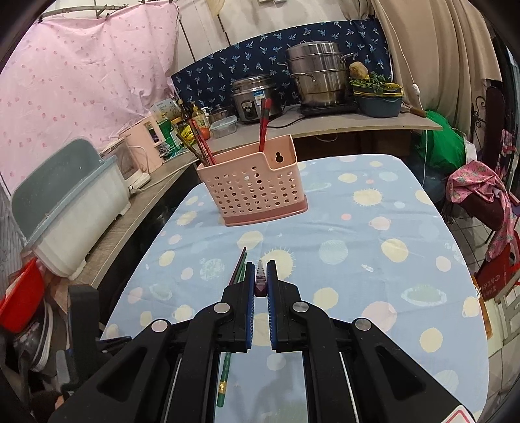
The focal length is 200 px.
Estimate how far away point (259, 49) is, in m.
0.902
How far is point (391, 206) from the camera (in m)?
0.335
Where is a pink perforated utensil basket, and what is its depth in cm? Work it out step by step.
Pixel: (253, 192)
Edges: (242, 146), (261, 222)
Size in pixels = √((261 - 242)² + (222 - 146)²) = 78 px
Actual size ≈ 16.1 cm
Distance = focal length × actual size / size in pixels = 200 × 16.1 / 78 = 41.3 cm
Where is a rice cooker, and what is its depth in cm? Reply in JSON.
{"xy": [253, 97], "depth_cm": 88.9}
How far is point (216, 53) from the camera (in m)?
0.946
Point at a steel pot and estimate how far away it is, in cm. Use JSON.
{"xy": [318, 77], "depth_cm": 69.8}
